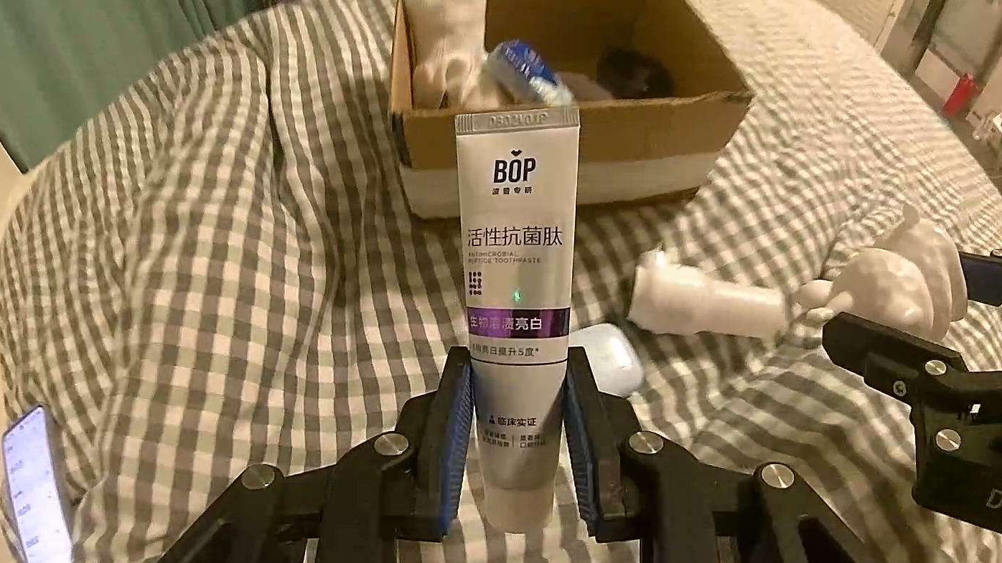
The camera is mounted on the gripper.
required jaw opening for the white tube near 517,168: 1.0 in
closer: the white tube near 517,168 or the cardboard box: The white tube
